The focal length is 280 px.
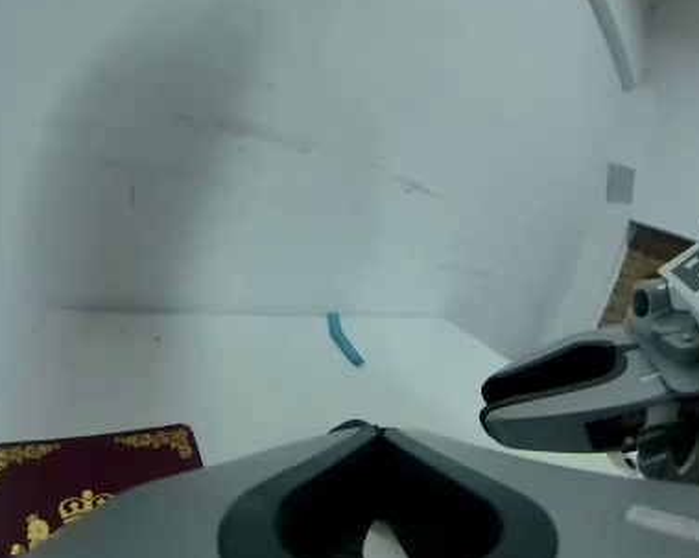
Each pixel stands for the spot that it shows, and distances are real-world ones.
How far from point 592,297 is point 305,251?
6.340 ft

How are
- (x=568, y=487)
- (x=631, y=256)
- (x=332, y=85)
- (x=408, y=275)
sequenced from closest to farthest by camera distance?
(x=568, y=487)
(x=332, y=85)
(x=408, y=275)
(x=631, y=256)

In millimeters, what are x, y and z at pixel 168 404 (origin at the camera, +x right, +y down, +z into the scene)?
(-178, 118, 233)

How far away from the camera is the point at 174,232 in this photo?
13.80 inches

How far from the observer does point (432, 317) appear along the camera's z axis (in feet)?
2.234

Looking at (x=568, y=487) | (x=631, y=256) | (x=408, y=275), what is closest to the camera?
(x=568, y=487)

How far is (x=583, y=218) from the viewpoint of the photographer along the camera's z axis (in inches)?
40.89

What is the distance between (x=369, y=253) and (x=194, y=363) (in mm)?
346

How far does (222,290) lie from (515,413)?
405 millimetres

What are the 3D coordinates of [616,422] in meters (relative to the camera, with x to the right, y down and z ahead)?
(0.119, 0.063, 0.083)

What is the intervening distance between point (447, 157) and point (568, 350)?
0.492 metres

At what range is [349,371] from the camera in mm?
376

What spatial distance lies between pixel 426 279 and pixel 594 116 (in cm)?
111.6

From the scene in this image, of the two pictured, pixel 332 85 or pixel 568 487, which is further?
pixel 332 85

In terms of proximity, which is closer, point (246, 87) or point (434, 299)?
point (246, 87)

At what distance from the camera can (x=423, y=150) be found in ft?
1.649

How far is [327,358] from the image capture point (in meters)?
0.390

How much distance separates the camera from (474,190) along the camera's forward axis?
610mm

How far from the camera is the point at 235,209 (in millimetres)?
382

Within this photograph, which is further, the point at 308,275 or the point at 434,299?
the point at 434,299

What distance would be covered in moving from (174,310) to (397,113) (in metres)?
0.482

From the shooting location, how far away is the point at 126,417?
0.200 meters

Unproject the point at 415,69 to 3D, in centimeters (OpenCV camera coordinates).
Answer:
(11.2, -38.2, 43.3)
